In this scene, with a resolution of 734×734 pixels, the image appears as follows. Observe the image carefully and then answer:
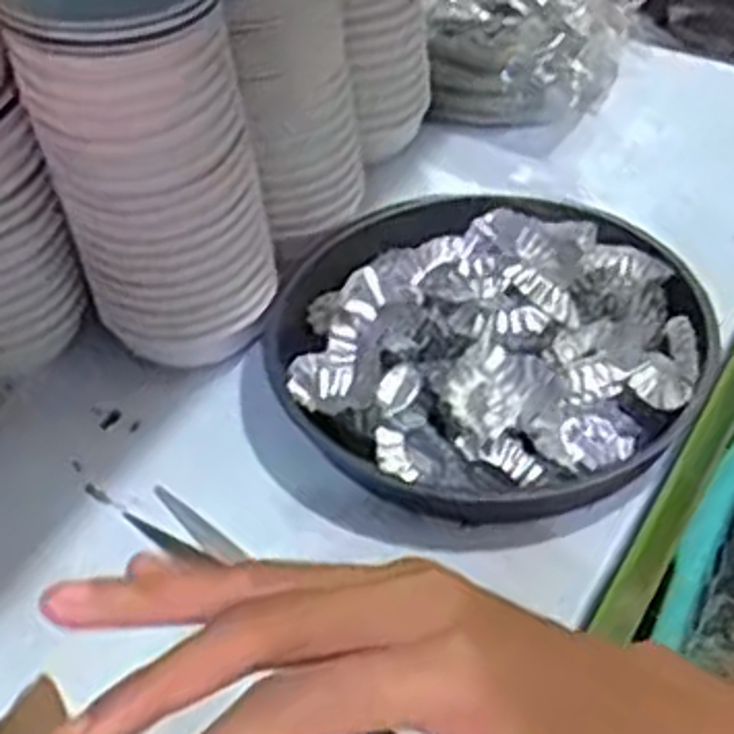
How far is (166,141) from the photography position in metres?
0.54

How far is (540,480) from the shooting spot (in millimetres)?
534

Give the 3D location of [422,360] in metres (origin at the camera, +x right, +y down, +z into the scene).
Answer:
(0.027, -0.003, 0.578)

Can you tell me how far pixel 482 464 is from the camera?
0.53 m

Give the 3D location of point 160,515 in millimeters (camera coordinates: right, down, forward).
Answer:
(-92, 67, 559)

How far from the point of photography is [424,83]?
29.28 inches

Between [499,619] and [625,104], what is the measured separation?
0.55 metres

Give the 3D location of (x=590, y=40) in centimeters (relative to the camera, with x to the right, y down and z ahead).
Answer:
(14.2, -20.8, 75.9)

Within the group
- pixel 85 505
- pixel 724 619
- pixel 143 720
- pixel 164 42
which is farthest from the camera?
pixel 724 619

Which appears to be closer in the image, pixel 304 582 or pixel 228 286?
pixel 304 582

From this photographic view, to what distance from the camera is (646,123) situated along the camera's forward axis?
819 mm

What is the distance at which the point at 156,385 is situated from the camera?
2.034 feet

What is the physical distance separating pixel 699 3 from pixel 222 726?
235.4cm

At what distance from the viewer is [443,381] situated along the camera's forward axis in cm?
55.4

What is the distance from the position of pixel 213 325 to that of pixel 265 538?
121mm

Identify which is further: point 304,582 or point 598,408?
point 598,408

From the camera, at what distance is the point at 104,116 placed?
0.53 m

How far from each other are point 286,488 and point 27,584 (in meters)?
0.12

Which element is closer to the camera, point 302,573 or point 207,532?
point 302,573

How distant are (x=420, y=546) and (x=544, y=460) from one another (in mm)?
68

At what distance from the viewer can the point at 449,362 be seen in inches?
22.07

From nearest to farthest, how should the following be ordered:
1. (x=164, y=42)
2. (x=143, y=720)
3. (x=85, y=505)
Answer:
1. (x=143, y=720)
2. (x=164, y=42)
3. (x=85, y=505)

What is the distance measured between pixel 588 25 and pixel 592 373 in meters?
0.31
